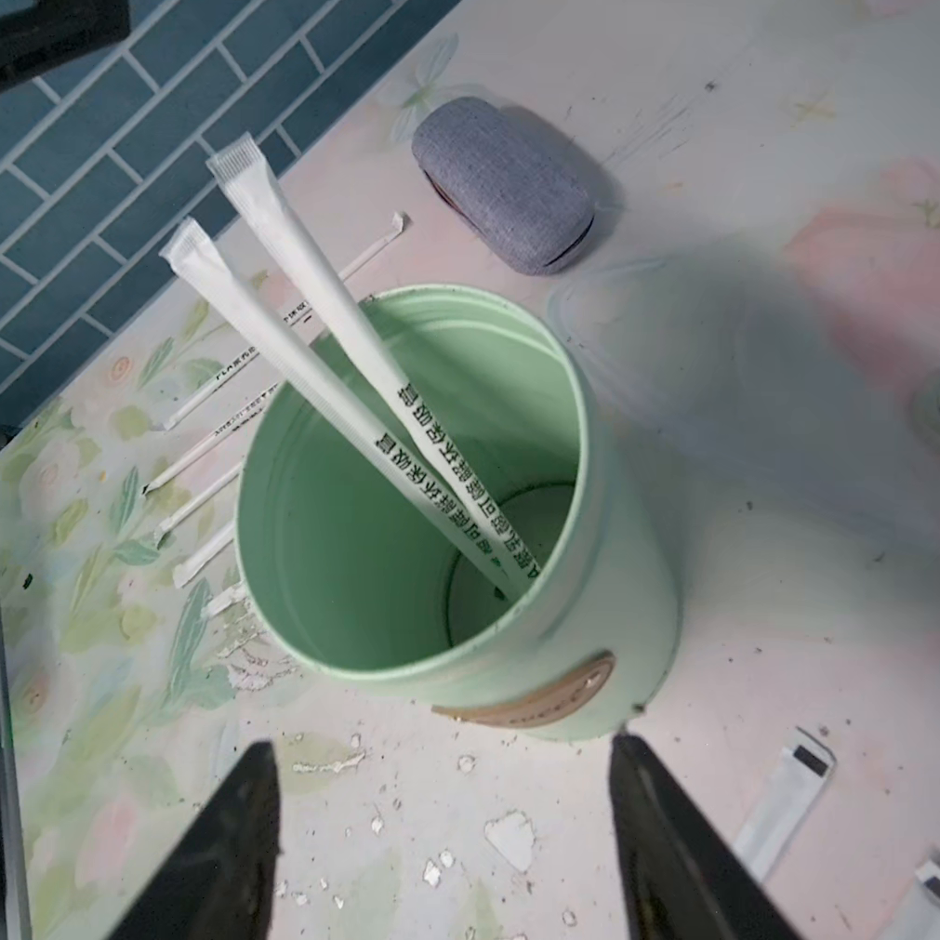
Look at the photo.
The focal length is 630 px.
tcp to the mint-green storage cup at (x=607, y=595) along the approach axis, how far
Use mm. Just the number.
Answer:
66
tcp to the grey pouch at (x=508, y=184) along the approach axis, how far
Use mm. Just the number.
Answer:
325
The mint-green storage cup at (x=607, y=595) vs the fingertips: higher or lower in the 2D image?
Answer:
higher
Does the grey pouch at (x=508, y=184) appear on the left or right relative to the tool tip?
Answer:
right
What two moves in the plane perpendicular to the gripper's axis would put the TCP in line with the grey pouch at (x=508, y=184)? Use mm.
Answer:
45 to the right, 31 up
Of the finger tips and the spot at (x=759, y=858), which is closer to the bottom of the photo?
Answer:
the spot at (x=759, y=858)
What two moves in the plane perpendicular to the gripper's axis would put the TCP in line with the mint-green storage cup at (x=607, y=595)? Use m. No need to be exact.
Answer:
0.05 to the right, 0.03 down
